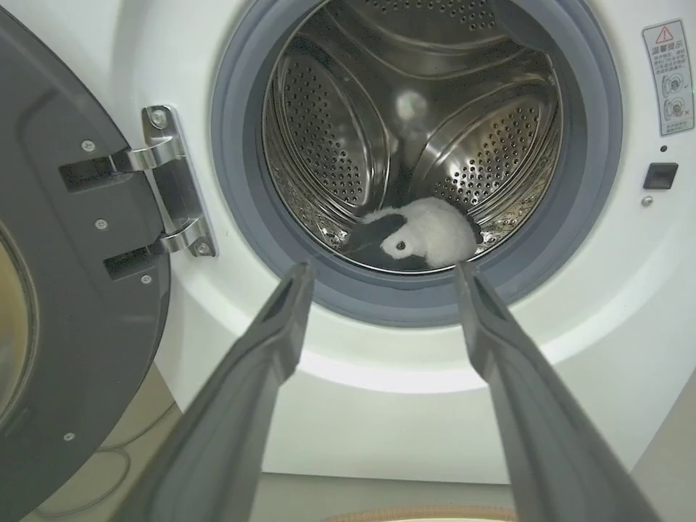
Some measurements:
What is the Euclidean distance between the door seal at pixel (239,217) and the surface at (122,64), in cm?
14.6
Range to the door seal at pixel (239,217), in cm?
35.0
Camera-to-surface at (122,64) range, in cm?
28.1
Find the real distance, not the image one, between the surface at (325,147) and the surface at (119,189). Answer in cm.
43.6
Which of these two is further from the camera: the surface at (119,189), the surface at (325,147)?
surface at (325,147)
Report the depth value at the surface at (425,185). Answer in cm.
68.9
